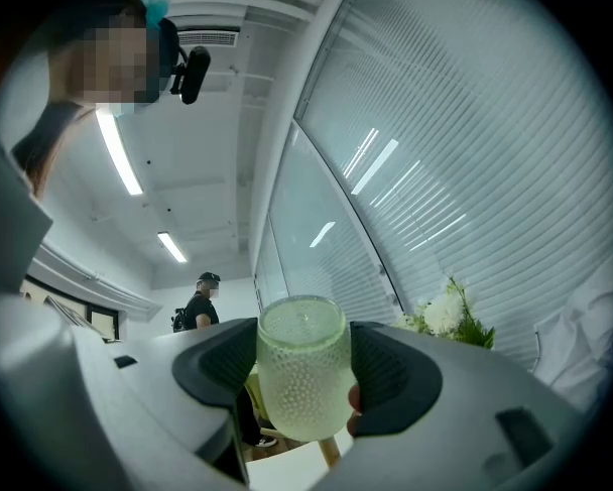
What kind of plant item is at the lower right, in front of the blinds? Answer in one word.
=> Flowers
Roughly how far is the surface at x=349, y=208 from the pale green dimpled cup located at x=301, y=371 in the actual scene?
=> About 59.3 cm.
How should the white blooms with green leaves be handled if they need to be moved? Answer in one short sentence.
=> Hold them gently by the stems or their container so the petals aren't crushed.
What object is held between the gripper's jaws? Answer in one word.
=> Cup
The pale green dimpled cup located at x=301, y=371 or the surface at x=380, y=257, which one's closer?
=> The pale green dimpled cup located at x=301, y=371.
